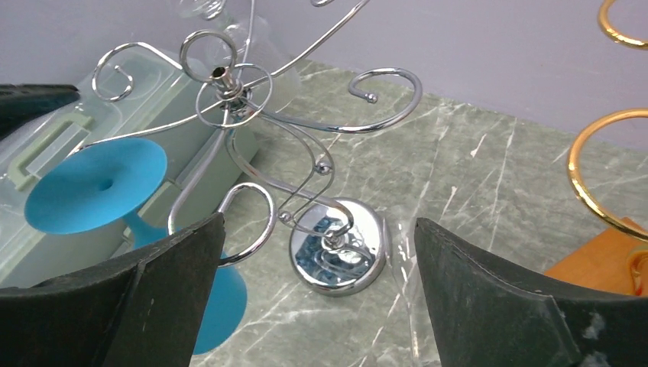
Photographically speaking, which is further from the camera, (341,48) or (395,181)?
(341,48)

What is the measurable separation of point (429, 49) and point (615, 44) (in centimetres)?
23.7

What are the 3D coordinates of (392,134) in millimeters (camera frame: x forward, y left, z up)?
(573, -108, 81)

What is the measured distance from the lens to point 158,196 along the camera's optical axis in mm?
446

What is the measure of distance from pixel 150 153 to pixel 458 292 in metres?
0.186

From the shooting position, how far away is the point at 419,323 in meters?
0.419

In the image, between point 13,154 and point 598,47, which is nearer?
point 598,47

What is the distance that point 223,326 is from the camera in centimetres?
27.8

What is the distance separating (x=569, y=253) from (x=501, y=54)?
0.284 metres

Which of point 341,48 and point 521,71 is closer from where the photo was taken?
point 521,71

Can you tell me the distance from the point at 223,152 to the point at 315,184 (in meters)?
0.158

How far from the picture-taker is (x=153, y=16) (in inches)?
22.24

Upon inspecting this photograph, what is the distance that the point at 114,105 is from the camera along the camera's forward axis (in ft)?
1.461

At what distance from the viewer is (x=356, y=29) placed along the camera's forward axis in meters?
0.590

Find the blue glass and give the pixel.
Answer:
(95, 187)

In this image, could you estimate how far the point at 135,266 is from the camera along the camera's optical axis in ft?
0.287

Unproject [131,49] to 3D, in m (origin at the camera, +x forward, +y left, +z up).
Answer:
(0.508, 0.307, 0.205)

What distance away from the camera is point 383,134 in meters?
0.581
